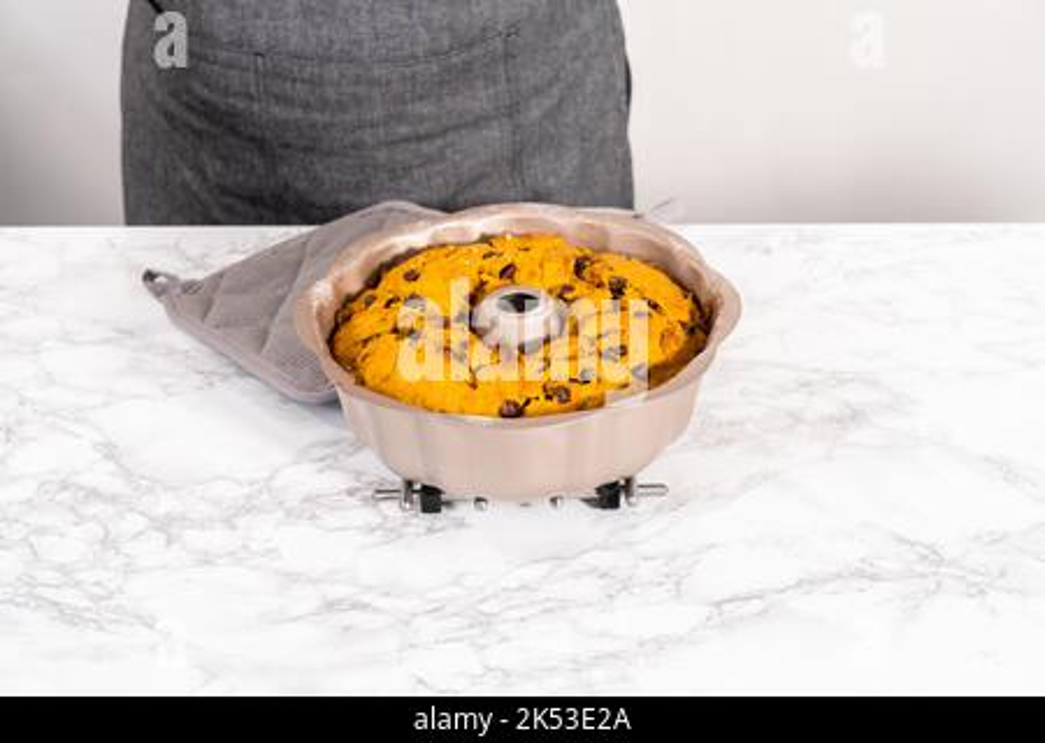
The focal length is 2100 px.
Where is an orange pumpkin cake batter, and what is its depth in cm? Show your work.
Location: (525, 379)
Edge pixels: (330, 337), (702, 323)
Size in the image = √((702 − 330)² + (337 − 323)²) = 372 px
Real size ≈ 22.4 cm
Depth = focal length × real size ÷ size in the image = 2100 × 22.4 ÷ 372 = 126.5 cm
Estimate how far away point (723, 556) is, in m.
1.27
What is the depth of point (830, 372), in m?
1.43
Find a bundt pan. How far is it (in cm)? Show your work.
Location: (521, 437)
Edge pixels: (330, 377), (711, 358)
Size in the image = √((711 − 330)² + (377 − 358)²) = 381 px
Real size ≈ 22.1 cm
Depth = focal length × real size ÷ size in the image = 2100 × 22.1 ÷ 381 = 121.8 cm
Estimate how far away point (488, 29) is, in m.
1.77
